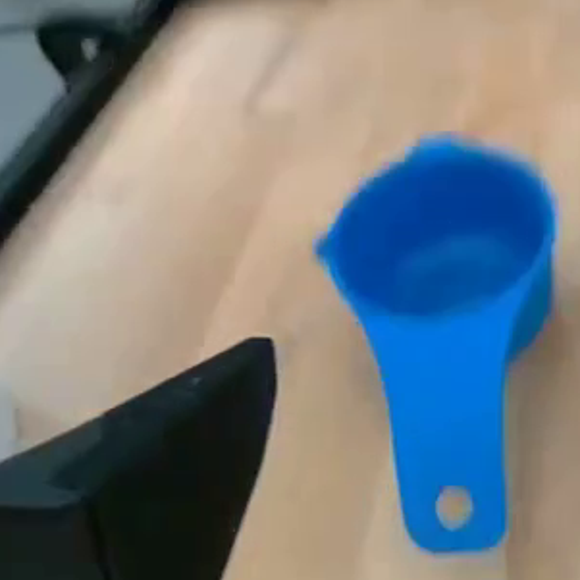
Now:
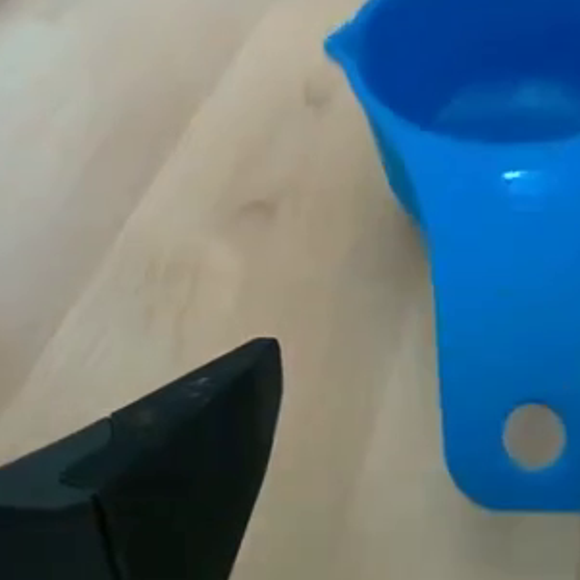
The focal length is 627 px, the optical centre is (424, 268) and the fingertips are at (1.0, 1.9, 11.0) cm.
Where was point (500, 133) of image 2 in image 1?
[435, 296]
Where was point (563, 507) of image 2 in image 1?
[472, 551]
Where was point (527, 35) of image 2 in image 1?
[452, 213]
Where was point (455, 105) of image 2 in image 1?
[411, 264]
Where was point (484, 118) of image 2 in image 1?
[428, 280]
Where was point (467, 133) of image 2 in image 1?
[411, 303]
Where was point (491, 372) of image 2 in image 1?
[428, 467]
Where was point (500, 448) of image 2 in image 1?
[434, 515]
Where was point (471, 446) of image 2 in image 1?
[418, 515]
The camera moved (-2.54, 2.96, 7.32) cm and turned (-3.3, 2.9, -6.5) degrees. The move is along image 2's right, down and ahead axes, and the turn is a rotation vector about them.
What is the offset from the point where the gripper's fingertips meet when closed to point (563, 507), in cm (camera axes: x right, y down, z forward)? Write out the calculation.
Match in image 1: (472, 551)
Lens distortion: small
Corrected for the turn = (472, 551) rotated by (3.3, -2.9, 6.5) degrees = (410, 510)
Shift in x = 410 − 563 = -153 px
Pixels from centre = 410 − 424 = -14 px
Depth = (focal length × move right − pixels from centre × move ahead) ÷ shift = (627 × (-2.54) − (-14) × 7.32) ÷ (-153) = (-1592.58 − (-102.48)) ÷ (-153) = -1490.1 ÷ (-153) = 9.7 cm
Right of the camera = (x − centre x) × depth ÷ focal length = (563 − 424) × 9.7 ÷ 627 = 2.2 cm
Down from the camera = (y − centre y) × depth ÷ focal length = (507 − 268) × 9.7 ÷ 627 = 3.7 cm
Offset = (right, down, depth) − fingertips = (2.2, 3.7, 9.7) − (1.0, 1.9, 11.0) = (1.2, 1.8, -1.3) cm
If I closed now, would that point be between the fingertips? maybe
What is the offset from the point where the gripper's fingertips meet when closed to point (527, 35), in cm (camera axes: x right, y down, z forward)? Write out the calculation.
Match in image 1: (452, 213)
Lens distortion: small
Corrected for the turn = (452, 213) rotated by (3.3, -2.9, 6.5) degrees = (429, 178)
Shift in y = 178 − 35 = 143 px
Pixels from centre = 178 − 268 = -90 px
Depth = (focal length × move down − pixels from centre × move ahead) ÷ shift = (627 × 2.96 − (-90) × 7.32) ÷ 143 = (1855.92 − (-658.8)) ÷ 143 = 2514.72 ÷ 143 = 17.6 cm
Right of the camera = (x − centre x) × depth ÷ focal length = (527 − 424) × 17.6 ÷ 627 = 2.9 cm
Down from the camera = (y − centre y) × depth ÷ focal length = (35 − 268) × 17.6 ÷ 627 = -6.5 cm
Offset = (right, down, depth) − fingertips = (2.9, -6.5, 17.6) − (1.0, 1.9, 11.0) = (1.9, -8.4, 6.6) cm
If I closed now, would that point be between the fingertips? no
